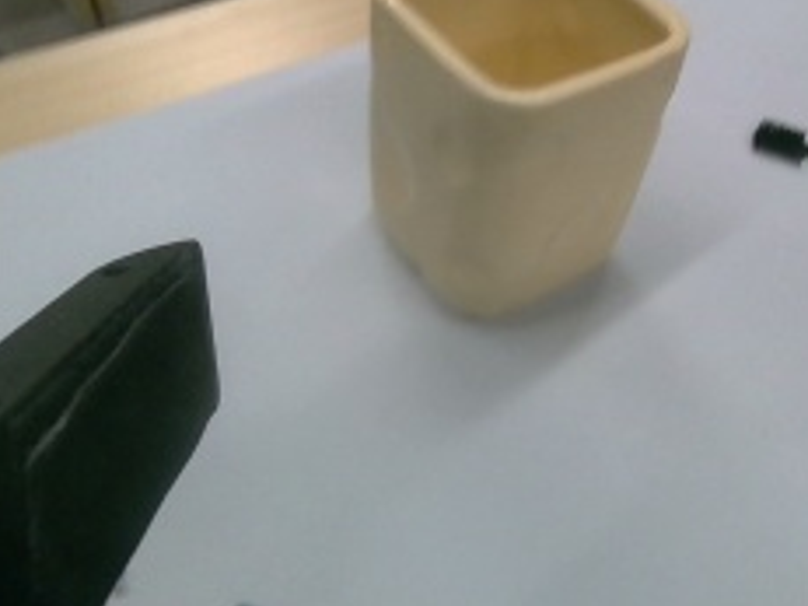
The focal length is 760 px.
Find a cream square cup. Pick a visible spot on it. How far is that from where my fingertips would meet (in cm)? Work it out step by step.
Where the fingertips would meet: at (549, 265), depth ≈ 11.2 cm
Cream square cup: at (526, 47), depth ≈ 29.7 cm
Ahead = object depth − fingertip depth = 29.7 − 11.2 = 18.5 cm
Right of the fingertips ≈ 0.9 cm
Down from the fingertips ≈ -7.4 cm
Distance = √(ahead² + right² + down²) = √(18.5² + 0.9² + (-7.4)²) = 19.9 cm
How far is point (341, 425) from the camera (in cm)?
25.4
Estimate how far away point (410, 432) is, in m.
0.254
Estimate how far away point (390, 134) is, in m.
0.261
